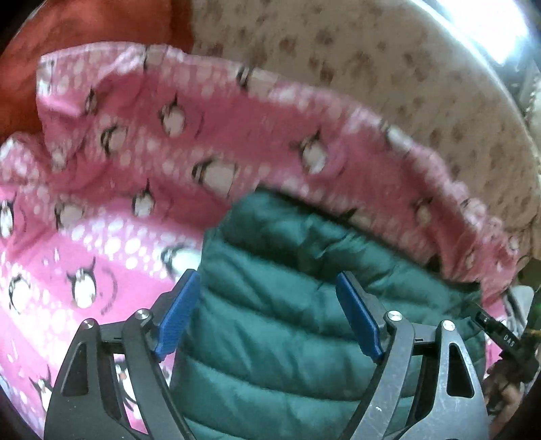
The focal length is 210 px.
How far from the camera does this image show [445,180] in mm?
204

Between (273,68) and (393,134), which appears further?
(273,68)

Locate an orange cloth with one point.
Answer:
[84,26]

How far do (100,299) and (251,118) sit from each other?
0.251 meters

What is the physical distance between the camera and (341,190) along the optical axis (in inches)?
9.57

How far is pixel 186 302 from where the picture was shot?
3.61 inches

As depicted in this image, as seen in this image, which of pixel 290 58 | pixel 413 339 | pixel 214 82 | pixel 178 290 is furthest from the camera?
pixel 290 58

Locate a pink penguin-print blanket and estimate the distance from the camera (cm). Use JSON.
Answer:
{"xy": [101, 237], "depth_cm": 18.8}

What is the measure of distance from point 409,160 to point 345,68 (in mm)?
149

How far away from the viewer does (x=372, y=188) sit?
0.239 meters

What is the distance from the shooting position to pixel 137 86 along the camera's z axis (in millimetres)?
195

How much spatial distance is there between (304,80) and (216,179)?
17.4 centimetres

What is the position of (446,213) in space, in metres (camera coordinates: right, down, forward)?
(0.263, -0.013, 0.224)

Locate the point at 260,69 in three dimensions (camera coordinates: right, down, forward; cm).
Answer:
(-1.0, -20.3, 22.5)

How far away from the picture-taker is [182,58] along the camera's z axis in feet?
0.566

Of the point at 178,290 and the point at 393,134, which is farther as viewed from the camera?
the point at 393,134

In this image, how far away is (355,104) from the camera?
0.714 ft

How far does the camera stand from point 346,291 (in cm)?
10.0

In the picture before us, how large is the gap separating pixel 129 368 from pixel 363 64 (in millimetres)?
352
